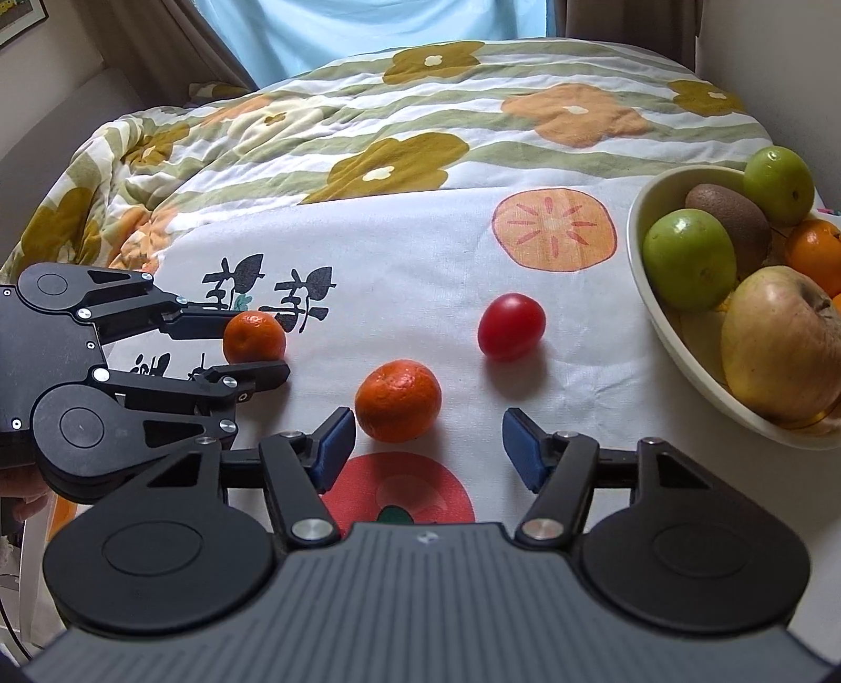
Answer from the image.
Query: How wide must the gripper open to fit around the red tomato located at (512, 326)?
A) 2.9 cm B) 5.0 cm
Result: A) 2.9 cm
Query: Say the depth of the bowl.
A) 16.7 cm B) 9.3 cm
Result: A) 16.7 cm
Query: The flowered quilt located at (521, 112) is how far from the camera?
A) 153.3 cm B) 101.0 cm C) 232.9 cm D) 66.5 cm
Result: D) 66.5 cm
